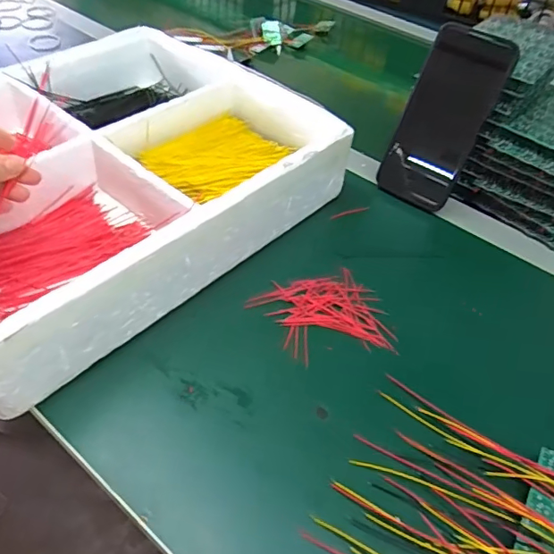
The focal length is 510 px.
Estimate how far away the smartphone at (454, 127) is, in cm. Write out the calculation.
Opposite edges: (483, 33), (407, 202)
Actual span across the line of sight ≈ 18.5 cm
Span in pixels = √((483 − 407)² + (202 − 33)²) = 185 px
Depth = focal length × actual span / span in pixels = 510 × 18.5 / 185 = 51.0 cm
